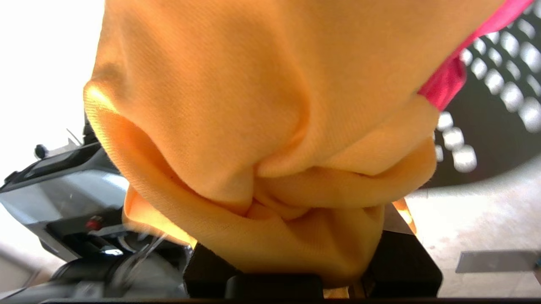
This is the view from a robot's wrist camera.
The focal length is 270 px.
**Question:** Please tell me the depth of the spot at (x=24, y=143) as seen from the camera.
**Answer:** 73.0 cm.

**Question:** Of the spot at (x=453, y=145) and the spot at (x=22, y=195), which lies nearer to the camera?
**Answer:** The spot at (x=453, y=145).

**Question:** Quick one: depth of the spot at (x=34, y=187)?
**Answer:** 45.5 cm.

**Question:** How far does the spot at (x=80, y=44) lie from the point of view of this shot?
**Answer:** 53.6 cm.

